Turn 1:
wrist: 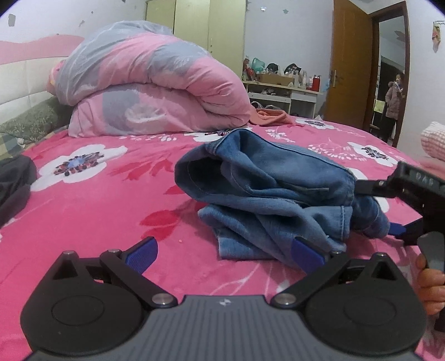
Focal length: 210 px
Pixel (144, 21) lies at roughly 0.737 m from the camera.
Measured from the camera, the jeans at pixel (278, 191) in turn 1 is 0.206 m away.
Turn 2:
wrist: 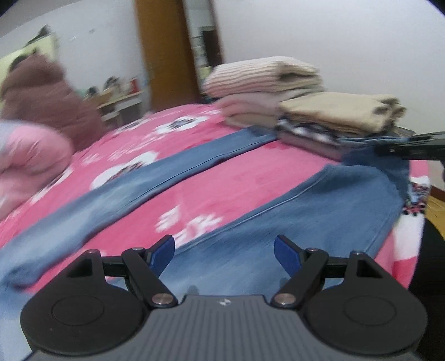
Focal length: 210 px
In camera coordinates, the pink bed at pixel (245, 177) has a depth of 0.352 m.
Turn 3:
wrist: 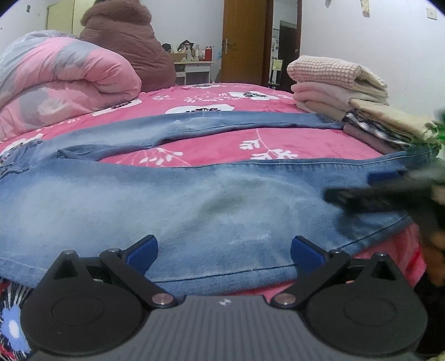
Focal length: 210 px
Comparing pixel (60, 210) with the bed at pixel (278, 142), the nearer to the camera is pixel (60, 210).
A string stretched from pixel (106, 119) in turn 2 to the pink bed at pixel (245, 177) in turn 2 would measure 2.086 m.
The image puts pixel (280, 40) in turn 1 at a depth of 1.879 m.
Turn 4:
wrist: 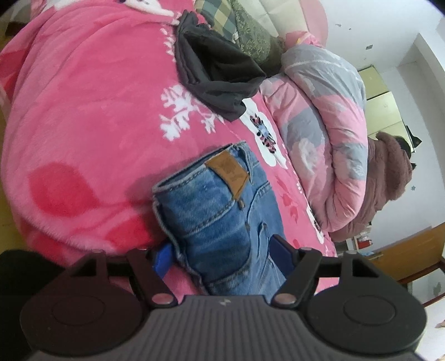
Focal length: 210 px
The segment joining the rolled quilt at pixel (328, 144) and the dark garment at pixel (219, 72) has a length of 0.584 m.
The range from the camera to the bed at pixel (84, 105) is 0.116 m.
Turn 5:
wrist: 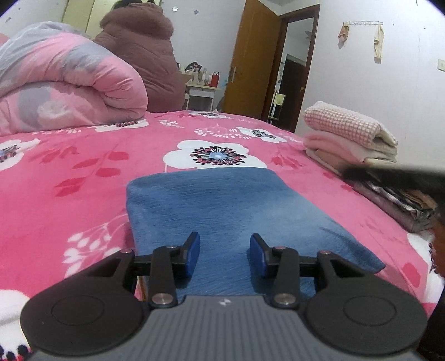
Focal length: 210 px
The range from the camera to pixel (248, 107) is 2.449 m.
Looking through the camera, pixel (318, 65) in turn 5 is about 1.687 m away.
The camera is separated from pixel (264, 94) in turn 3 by 0.923 m.
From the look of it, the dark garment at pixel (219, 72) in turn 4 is 0.271 m from the camera.
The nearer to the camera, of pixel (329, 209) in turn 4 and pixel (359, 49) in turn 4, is pixel (329, 209) in turn 4.
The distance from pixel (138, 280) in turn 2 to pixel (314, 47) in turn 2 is 1.590 m.
